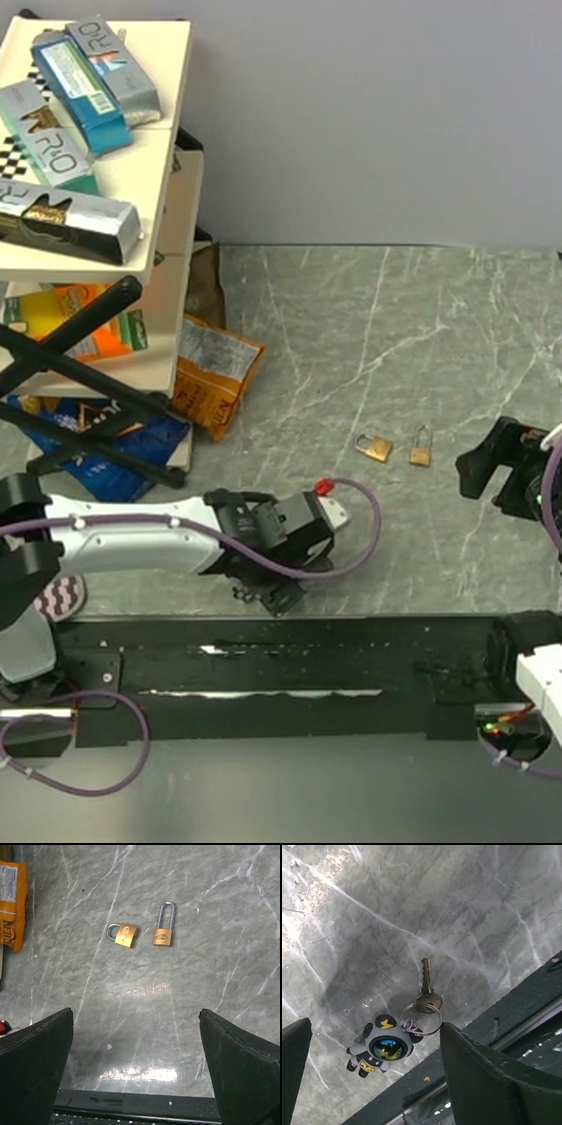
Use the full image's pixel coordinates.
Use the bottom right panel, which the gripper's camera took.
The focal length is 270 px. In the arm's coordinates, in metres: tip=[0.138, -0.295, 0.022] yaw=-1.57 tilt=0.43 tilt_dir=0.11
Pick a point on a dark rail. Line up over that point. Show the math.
Dark rail: pixel (549, 1001)
Where the gripper would land: (374, 1027)
Error right in the image ≈ 0.106 m
Error up in the image ≈ 0.008 m
Image right, in the arm's axes = (cos(yaw), sin(yaw)) = (cos(-1.57), sin(-1.57)) = (0.001, -1.000)
Image up, in the arm's axes = (-sin(yaw), cos(yaw)) = (1.000, 0.001)
Move = error right · image right + error up · image up = 0.106 · (0.001, -1.000) + 0.008 · (1.000, 0.001) = (0.008, -0.106) m
Goal = tip + move = (0.138, -0.295) + (0.008, -0.106) = (0.146, -0.401) m
Distance to move = √(0.008² + (-0.106)²) = 0.106 m
Already lined up (within 0.02 m)? 0.106 ≥ 0.02, so no
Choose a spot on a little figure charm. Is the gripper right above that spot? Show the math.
Little figure charm: pixel (381, 1045)
Where the gripper would land: (374, 1027)
Error right in the image ≈ 0.005 m
Error up in the image ≈ -0.006 m
Image right, in the arm's axes = (cos(yaw), sin(yaw)) = (cos(-1.57), sin(-1.57)) = (0.001, -1.000)
Image up, in the arm's axes = (-sin(yaw), cos(yaw)) = (1.000, 0.001)
Move = error right · image right + error up · image up = 0.005 · (0.001, -1.000) + (-0.006) · (1.000, 0.001) = (-0.006, -0.005) m
Goal = tip + move = (0.138, -0.295) + (-0.006, -0.005) = (0.132, -0.300) m
Distance to move = √((-0.006)² + (-0.005)²) = 0.008 m
Lined up (within 0.02 m)? 0.008 < 0.02, so yes
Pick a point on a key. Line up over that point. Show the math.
Key: pixel (427, 990)
Where the gripper would land: (374, 1027)
Error right in the image ≈ 0.029 m
Error up in the image ≈ 0.018 m
Image right, in the arm's axes = (cos(yaw), sin(yaw)) = (cos(-1.57), sin(-1.57)) = (0.001, -1.000)
Image up, in the arm's axes = (-sin(yaw), cos(yaw)) = (1.000, 0.001)
Move = error right · image right + error up · image up = 0.029 · (0.001, -1.000) + 0.018 · (1.000, 0.001) = (0.018, -0.029) m
Goal = tip + move = (0.138, -0.295) + (0.018, -0.029) = (0.156, -0.324) m
Distance to move = √(0.018² + (-0.029)²) = 0.034 m
Already lined up (within 0.02 m)? 0.034 ≥ 0.02, so no
